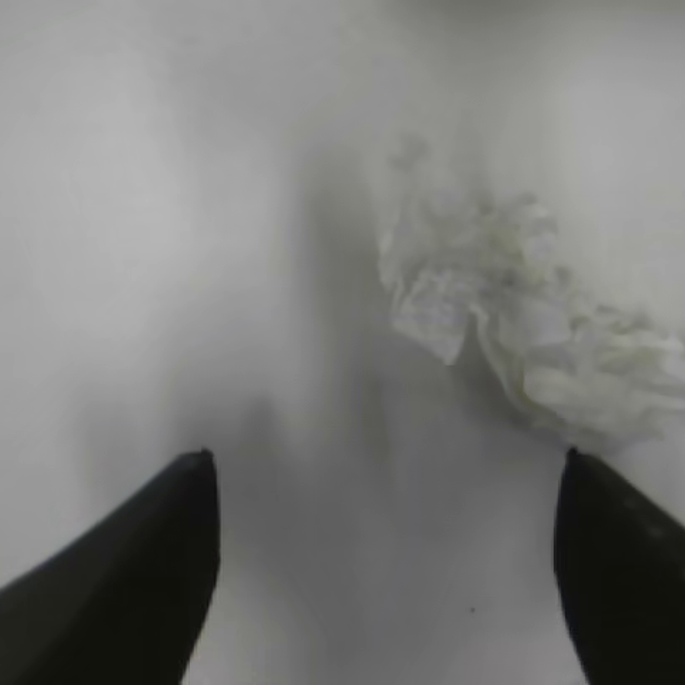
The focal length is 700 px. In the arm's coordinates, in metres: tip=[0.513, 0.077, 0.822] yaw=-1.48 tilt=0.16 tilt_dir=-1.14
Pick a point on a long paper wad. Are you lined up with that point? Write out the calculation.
Long paper wad: at (543, 343)
Going straight down, the gripper lands at: (355, 394)
Gap right in the image ≈ 0.045 m
Gap up in the image ≈ 0.012 m
Image right, in the arm's axes = (cos(yaw), sin(yaw)) = (cos(-1.48), sin(-1.48)) = (0.091, -0.996)
Image up, in the arm's axes = (-sin(yaw), cos(yaw)) = (0.996, 0.091)
Move = gap right * image right + gap up * image up = 0.045 * (0.091, -0.996) + 0.012 * (0.996, 0.091) = (0.016, -0.044) m
New position = tip + move = (0.513, 0.077) + (0.016, -0.044) = (0.529, 0.033) m
Length of the move = sqrt(0.016^2 + (-0.044)^2) = 0.047 m
Lined up (within 0.02 m)? 0.047 >= 0.02, so no
